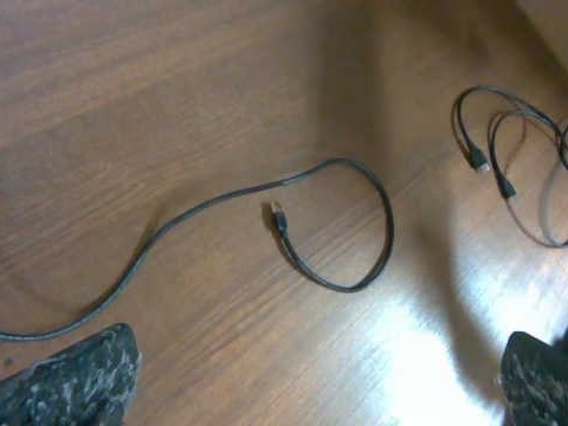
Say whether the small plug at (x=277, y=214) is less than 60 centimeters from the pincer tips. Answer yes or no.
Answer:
yes
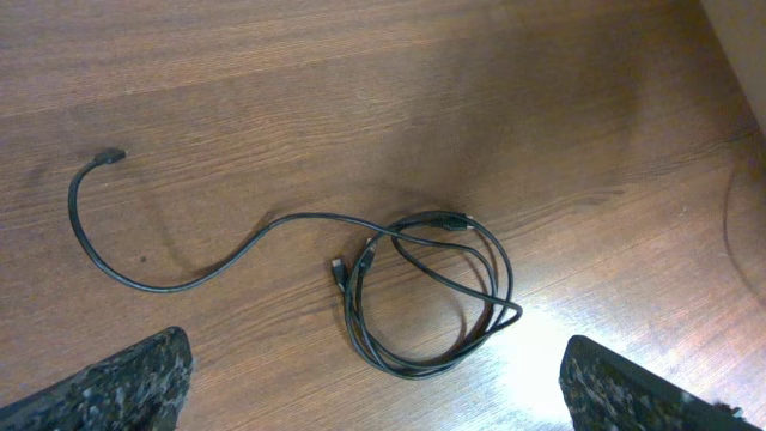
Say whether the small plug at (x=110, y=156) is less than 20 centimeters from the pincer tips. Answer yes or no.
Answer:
no
